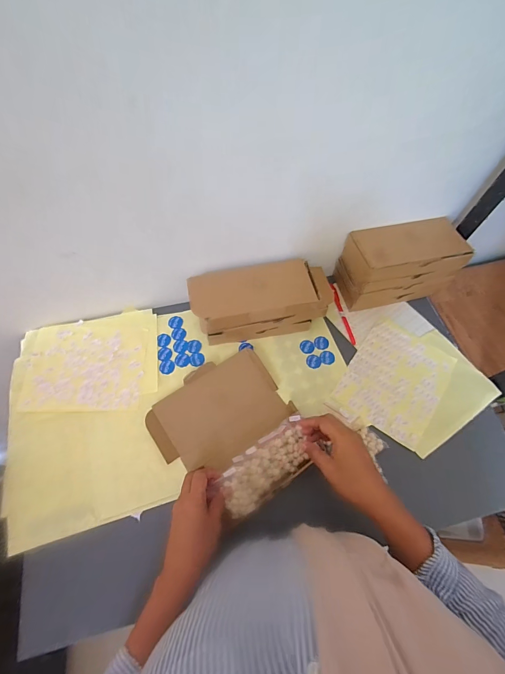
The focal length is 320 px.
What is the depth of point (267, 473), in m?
0.476
